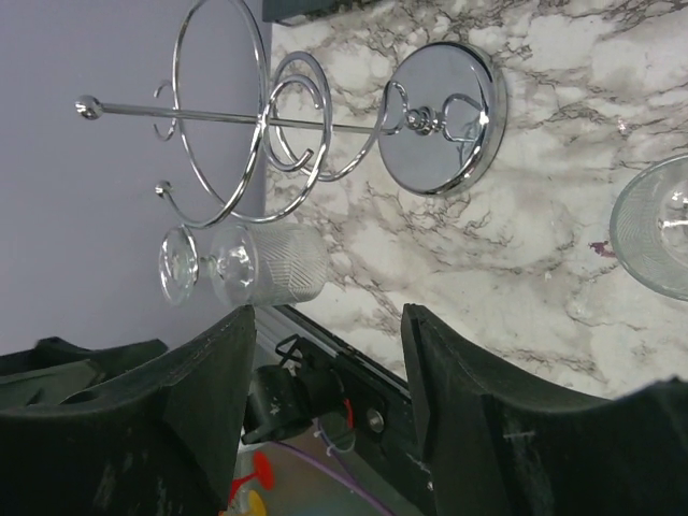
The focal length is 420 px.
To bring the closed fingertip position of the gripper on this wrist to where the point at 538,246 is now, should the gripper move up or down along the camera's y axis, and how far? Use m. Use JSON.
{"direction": "up", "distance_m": 0.032}

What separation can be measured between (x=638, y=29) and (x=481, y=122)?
12.1 cm

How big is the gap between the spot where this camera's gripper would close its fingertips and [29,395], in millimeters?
239

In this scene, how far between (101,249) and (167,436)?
0.645 m

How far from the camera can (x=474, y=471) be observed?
0.070 metres

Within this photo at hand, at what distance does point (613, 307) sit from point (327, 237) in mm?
362

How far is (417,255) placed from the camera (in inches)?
18.32

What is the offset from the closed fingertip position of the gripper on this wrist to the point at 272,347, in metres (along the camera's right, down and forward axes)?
(-0.127, 0.134, 0.599)

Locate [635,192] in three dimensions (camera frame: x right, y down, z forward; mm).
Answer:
(140, -33, 203)

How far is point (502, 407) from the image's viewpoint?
2.38 inches

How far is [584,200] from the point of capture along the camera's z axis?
1.068 ft

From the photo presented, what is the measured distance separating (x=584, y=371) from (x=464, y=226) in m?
0.164

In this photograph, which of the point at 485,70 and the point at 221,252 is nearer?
the point at 221,252

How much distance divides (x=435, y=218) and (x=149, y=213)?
1.485 feet

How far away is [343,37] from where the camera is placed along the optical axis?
51.6 centimetres

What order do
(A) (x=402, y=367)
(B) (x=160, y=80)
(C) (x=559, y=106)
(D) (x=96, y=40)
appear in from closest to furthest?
(C) (x=559, y=106) → (A) (x=402, y=367) → (D) (x=96, y=40) → (B) (x=160, y=80)

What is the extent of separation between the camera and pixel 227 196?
28.50 inches

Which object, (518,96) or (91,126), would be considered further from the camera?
(91,126)

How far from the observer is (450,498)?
8.6 centimetres

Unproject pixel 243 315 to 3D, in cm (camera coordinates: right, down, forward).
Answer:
(-3.3, 1.7, 13.3)

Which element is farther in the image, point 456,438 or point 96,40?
point 96,40

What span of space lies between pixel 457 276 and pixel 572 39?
224 millimetres

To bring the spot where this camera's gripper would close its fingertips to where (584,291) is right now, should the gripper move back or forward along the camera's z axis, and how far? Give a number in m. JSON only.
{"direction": "forward", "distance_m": 0.184}

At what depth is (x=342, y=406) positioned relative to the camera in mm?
587

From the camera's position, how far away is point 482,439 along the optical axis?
0.066 m

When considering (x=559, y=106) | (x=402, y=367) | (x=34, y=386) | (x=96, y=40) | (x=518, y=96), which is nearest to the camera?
(x=34, y=386)

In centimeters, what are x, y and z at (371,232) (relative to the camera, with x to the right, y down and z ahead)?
(2.9, -3.5, 51.8)
